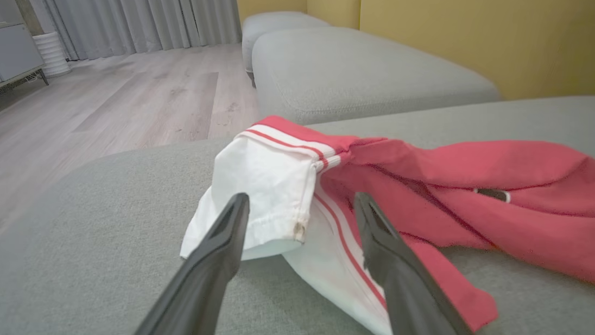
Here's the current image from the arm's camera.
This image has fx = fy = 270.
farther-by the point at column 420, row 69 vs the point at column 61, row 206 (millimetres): 381
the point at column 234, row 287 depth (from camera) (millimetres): 181
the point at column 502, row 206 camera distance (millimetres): 182
